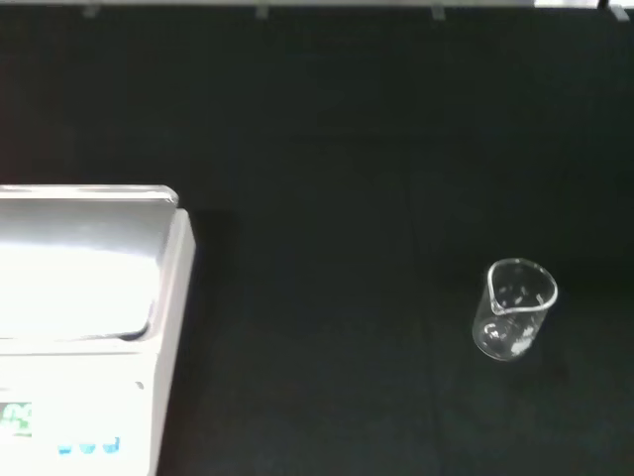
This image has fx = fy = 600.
Locate a scale with one point.
Answer:
(83, 263)
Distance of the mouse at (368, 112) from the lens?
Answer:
Not in this picture
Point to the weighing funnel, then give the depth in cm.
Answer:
Weighing funnel not found
